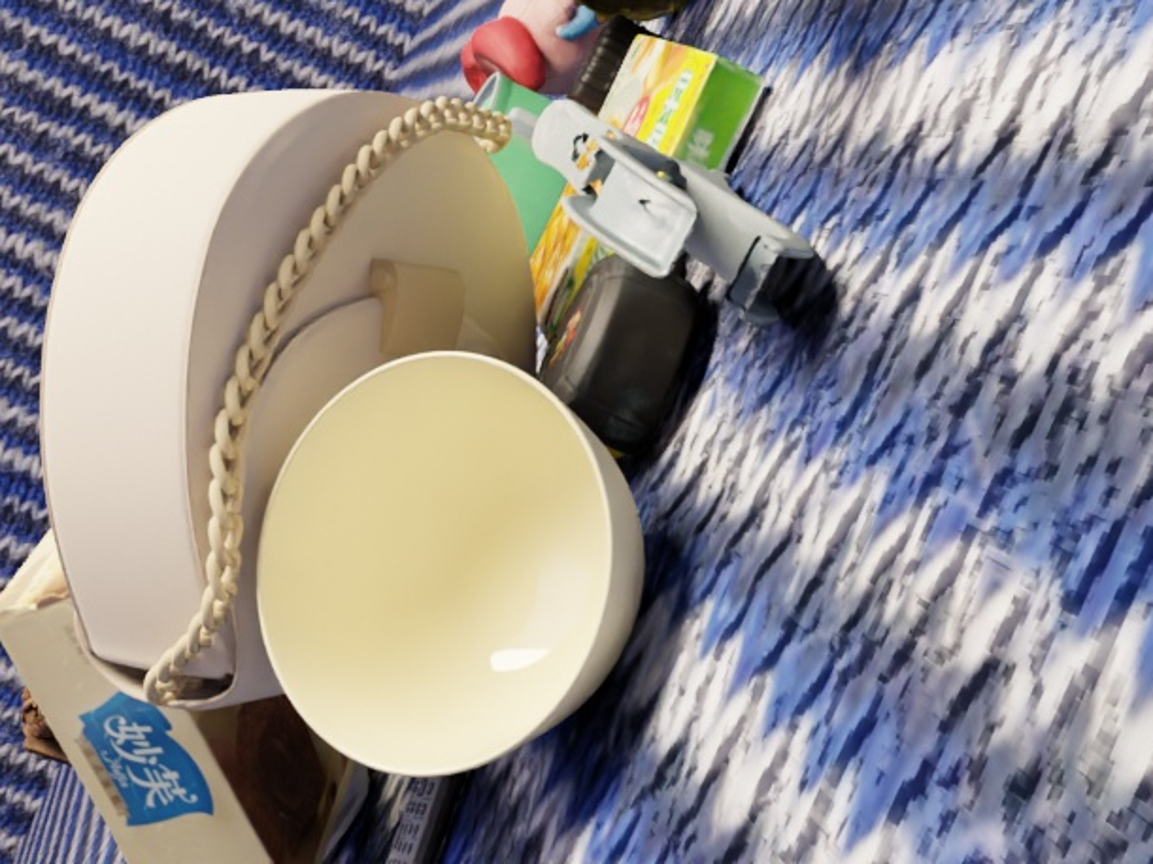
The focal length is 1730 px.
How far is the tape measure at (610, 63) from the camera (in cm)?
82.9
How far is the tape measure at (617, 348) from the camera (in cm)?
58.5
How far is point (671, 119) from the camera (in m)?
0.703
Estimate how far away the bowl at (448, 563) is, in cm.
52.1
